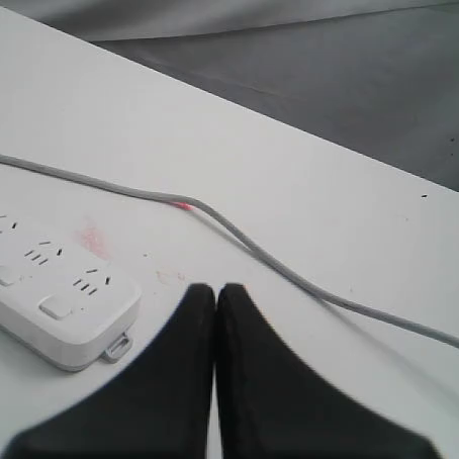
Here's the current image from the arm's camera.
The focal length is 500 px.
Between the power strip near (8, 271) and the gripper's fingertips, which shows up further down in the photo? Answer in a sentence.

The gripper's fingertips are further down in the photo.

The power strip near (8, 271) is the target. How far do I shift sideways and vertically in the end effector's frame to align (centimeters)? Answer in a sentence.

To line the gripper up with the power strip near (8, 271) in its own frame, it should move 12.6 cm left and 7.5 cm down.

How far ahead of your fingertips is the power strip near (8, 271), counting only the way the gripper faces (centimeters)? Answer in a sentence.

The approach depth from the fingertips to the power strip near (8, 271) is about 18.1 cm.

